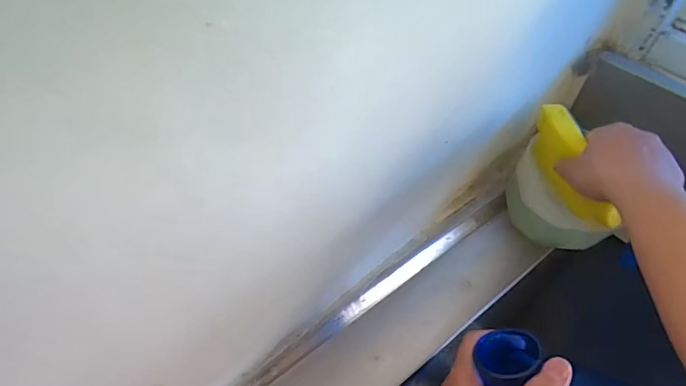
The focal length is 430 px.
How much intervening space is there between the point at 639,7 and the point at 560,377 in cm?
49.9

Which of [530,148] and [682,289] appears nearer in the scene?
[682,289]

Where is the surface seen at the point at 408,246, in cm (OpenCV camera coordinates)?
(7.6, 6.1, 49.1)

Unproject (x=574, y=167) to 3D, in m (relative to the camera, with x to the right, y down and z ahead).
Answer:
(0.224, -0.024, 0.415)

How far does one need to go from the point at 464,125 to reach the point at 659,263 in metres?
0.207

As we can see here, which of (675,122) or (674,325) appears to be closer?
(674,325)

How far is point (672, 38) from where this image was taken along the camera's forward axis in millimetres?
545

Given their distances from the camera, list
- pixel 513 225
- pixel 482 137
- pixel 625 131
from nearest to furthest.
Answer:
pixel 625 131, pixel 482 137, pixel 513 225

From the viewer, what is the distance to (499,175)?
0.572m

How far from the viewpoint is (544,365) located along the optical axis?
317 millimetres

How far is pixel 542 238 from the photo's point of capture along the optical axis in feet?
1.723

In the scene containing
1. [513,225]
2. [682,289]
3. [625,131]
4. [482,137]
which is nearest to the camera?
[682,289]

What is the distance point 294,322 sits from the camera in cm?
39.5

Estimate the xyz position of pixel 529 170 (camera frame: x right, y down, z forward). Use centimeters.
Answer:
(22.1, -2.6, 50.5)

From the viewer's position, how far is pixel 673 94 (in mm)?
491

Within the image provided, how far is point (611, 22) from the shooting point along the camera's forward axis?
579 millimetres

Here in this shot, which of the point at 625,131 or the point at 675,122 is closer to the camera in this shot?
the point at 625,131

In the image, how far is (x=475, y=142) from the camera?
0.484 m

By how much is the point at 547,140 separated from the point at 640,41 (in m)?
0.220

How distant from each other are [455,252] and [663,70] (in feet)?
1.240

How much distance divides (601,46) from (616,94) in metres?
0.093

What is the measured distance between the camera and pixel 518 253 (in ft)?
1.671

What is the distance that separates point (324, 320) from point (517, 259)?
242 millimetres
